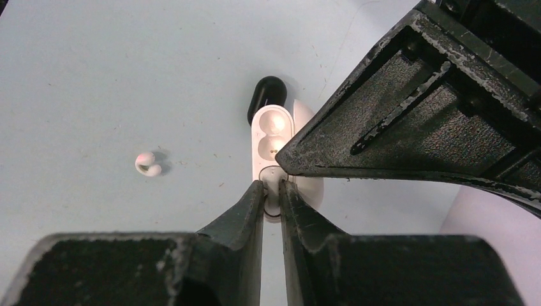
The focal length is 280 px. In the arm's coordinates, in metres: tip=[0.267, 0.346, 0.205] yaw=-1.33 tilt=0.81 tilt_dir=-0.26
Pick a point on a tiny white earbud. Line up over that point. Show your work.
Tiny white earbud: pixel (149, 169)
Going straight down, the gripper lands at: (198, 140)
Offset right in the image ≈ -0.053 m
Offset up in the image ≈ -0.028 m
Image right, in the arm's axes = (cos(yaw), sin(yaw)) = (cos(-1.33), sin(-1.33)) = (0.238, -0.971)
Image up, in the arm's axes = (-sin(yaw), cos(yaw)) = (0.971, 0.238)
Move = offset right × image right + offset up × image up = -0.053 × (0.238, -0.971) + (-0.028) × (0.971, 0.238) = (-0.040, 0.045) m
Target = tip + move = (0.267, 0.346) + (-0.040, 0.045) = (0.227, 0.391) m
Distance to move = √((-0.040)² + 0.045²) = 0.060 m
Already lined up (within 0.02 m)? 0.060 ≥ 0.02, so no
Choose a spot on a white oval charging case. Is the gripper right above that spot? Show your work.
White oval charging case: pixel (275, 127)
Going straight down, the gripper lands at: (198, 140)
Offset right in the image ≈ 0.007 m
Offset up in the image ≈ 0.030 m
Image right, in the arm's axes = (cos(yaw), sin(yaw)) = (cos(-1.33), sin(-1.33)) = (0.238, -0.971)
Image up, in the arm's axes = (-sin(yaw), cos(yaw)) = (0.971, 0.238)
Move = offset right × image right + offset up × image up = 0.007 × (0.238, -0.971) + 0.030 × (0.971, 0.238) = (0.031, 0.000) m
Target = tip + move = (0.267, 0.346) + (0.031, 0.000) = (0.298, 0.346) m
Distance to move = √(0.031² + 0.000²) = 0.031 m
Lined up (within 0.02 m)? 0.031 ≥ 0.02, so no
